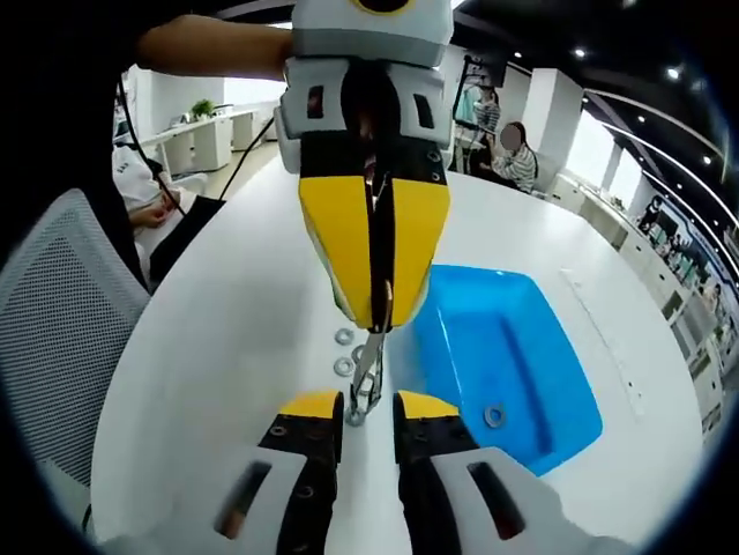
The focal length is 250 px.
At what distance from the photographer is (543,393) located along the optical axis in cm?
15.6

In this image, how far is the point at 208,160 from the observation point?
236.8cm

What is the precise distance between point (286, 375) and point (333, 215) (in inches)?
5.29

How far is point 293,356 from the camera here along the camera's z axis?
17.2cm

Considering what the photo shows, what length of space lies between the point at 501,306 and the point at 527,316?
0.030 metres

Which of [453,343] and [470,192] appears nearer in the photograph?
[453,343]

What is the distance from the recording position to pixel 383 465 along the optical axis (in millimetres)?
122

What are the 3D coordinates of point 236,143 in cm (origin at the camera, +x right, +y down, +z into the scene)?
(-215.2, -222.0, 300.9)

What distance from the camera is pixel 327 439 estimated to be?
2.59 inches

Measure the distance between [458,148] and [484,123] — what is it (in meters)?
0.404

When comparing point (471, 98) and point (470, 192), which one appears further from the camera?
point (471, 98)

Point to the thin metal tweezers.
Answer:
(367,376)

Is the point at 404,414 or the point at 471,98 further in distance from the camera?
the point at 471,98

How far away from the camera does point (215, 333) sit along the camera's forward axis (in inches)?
6.75

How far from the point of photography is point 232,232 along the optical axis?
27.8cm

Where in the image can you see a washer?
(356, 417)

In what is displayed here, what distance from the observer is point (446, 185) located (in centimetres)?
7.8

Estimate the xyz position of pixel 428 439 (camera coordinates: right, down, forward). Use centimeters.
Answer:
(1.9, 5.1, 6.6)

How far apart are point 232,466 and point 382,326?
60 millimetres
